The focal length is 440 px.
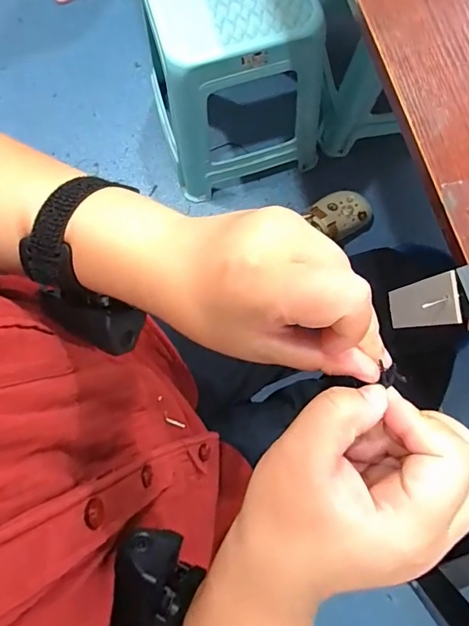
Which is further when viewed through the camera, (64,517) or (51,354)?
(51,354)

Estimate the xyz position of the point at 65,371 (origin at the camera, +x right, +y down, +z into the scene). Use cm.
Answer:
(-9.0, 2.9, 24.8)

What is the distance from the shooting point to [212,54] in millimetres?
577

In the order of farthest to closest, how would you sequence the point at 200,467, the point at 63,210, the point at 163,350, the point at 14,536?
the point at 163,350
the point at 200,467
the point at 63,210
the point at 14,536

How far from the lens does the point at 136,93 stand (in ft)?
3.559

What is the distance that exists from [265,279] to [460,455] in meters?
0.101

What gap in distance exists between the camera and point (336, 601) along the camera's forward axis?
6.054ft

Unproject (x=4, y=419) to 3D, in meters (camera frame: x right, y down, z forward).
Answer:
(-0.096, 0.042, 0.198)

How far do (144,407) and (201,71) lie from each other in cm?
49.3

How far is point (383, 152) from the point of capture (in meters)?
0.974

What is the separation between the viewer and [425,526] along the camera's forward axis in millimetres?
176

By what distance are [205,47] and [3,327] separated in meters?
0.539

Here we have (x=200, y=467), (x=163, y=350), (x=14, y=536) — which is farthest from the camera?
(x=163, y=350)

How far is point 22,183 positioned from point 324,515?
244mm

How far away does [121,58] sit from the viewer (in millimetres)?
1054

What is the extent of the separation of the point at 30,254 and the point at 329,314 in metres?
0.176

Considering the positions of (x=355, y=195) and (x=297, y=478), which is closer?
(x=297, y=478)

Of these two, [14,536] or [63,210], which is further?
[63,210]

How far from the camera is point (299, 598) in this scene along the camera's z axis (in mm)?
199

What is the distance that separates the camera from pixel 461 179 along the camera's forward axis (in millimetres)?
281

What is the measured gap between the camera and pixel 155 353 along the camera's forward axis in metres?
0.415

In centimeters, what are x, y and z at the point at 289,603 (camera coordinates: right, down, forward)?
(2.3, 11.7, 20.1)

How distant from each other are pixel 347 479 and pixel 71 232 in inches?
7.20
